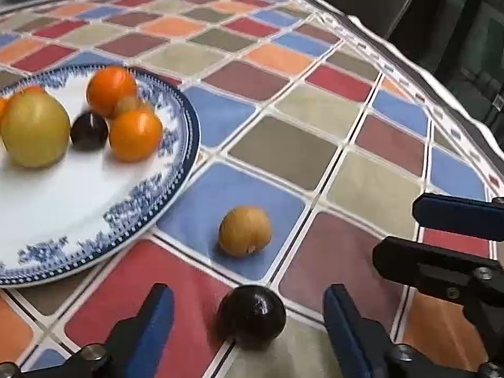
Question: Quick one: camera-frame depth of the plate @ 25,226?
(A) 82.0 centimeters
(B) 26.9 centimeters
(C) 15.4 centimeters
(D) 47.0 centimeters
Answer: C

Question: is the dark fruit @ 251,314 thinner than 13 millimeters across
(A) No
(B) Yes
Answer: A

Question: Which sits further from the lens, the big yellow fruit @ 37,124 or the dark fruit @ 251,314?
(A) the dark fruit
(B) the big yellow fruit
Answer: B

